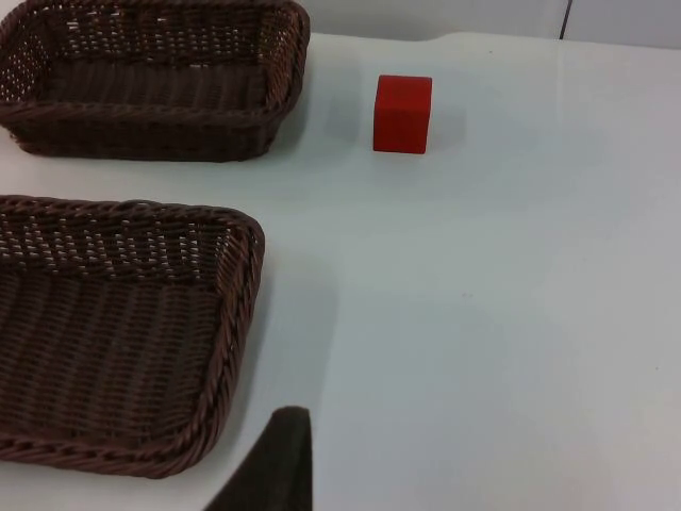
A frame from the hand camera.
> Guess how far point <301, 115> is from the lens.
639 mm from the camera.
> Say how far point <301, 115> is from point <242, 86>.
66 mm
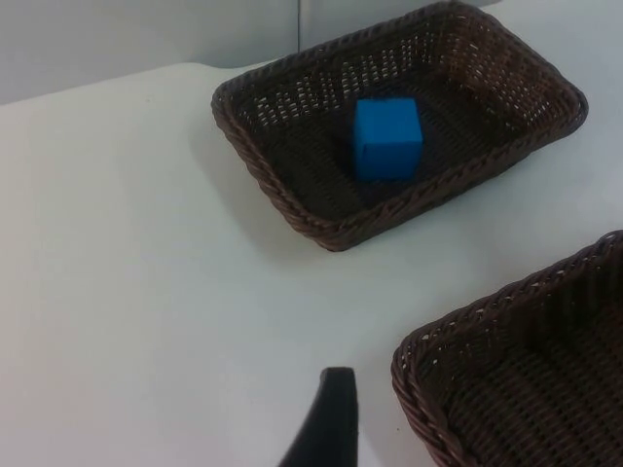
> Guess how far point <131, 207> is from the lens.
532 mm from the camera.
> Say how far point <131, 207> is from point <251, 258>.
121 mm
